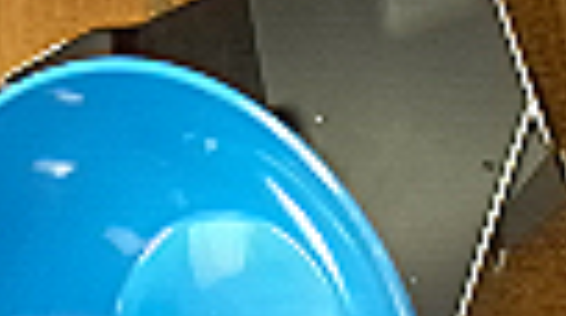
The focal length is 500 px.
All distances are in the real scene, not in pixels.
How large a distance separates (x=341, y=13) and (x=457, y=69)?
121 mm

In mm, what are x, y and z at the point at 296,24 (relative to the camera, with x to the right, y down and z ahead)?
(14, -128, 480)

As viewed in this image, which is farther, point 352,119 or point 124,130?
point 352,119

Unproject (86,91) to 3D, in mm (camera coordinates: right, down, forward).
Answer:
(-60, -21, 158)

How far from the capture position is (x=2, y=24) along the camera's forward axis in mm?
1111

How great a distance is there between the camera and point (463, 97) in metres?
0.408

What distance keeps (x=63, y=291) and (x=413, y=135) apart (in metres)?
0.308

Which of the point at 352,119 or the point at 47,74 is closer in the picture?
the point at 47,74

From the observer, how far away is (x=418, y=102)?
423mm

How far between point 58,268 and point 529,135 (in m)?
0.343

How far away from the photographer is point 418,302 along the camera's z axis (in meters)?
0.398

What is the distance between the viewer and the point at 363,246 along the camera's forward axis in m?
0.137

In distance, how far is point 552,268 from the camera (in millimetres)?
615

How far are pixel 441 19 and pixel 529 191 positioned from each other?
16.2 centimetres

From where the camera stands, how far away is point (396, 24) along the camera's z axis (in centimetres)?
43.9

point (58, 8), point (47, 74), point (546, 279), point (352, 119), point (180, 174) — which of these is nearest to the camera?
point (47, 74)

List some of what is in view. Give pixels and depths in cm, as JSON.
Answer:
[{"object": "bright blue bowl", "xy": [141, 268], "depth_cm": 19.8}]

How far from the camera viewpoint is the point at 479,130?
0.397 m
